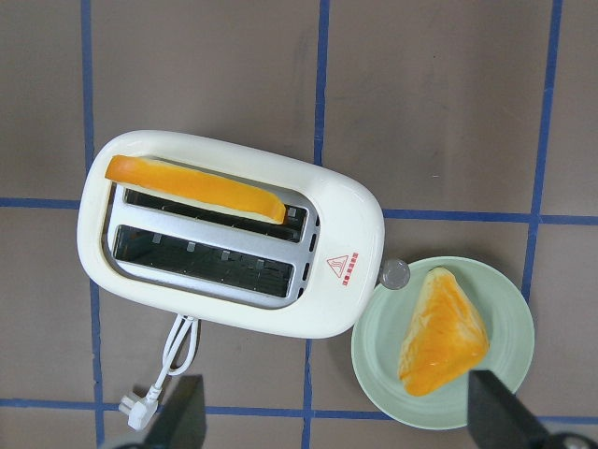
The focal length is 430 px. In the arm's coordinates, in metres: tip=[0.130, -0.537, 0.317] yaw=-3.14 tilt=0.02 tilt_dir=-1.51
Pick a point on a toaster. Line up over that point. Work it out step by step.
Toaster: at (295, 278)
Where the gripper would land: (318, 284)
Error right in the image ≈ -0.016 m
Error up in the image ≈ 0.004 m
Image right, in the arm's axes = (cos(yaw), sin(yaw)) = (cos(-3.14), sin(-3.14)) = (-1.000, -0.002)
Image up, in the arm's axes = (-sin(yaw), cos(yaw)) = (0.002, -1.000)
Move = error right * image right + error up * image up = -0.016 * (-1.000, -0.002) + 0.004 * (0.002, -1.000) = (0.016, -0.004) m
Goal = tip + move = (0.130, -0.537) + (0.016, -0.004) = (0.146, -0.541) m
Length of the move = sqrt(0.016^2 + (-0.004)^2) = 0.016 m
Lined up to begin with (within 0.02 m)? 0.016 < 0.02, so yes
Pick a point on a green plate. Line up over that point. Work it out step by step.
Green plate: at (378, 332)
Where the gripper would land: (318, 284)
Error right in the image ≈ 0.073 m
Error up in the image ≈ -0.096 m
Image right, in the arm's axes = (cos(yaw), sin(yaw)) = (cos(-3.14), sin(-3.14)) = (-1.000, -0.002)
Image up, in the arm's axes = (-sin(yaw), cos(yaw)) = (0.002, -1.000)
Move = error right * image right + error up * image up = 0.073 * (-1.000, -0.002) + (-0.096) * (0.002, -1.000) = (-0.073, 0.096) m
Goal = tip + move = (0.130, -0.537) + (-0.073, 0.096) = (0.057, -0.441) m
Length of the move = sqrt((-0.073)^2 + 0.096^2) = 0.121 m
Lined up to begin with (within 0.02 m)? 0.121 >= 0.02, so no
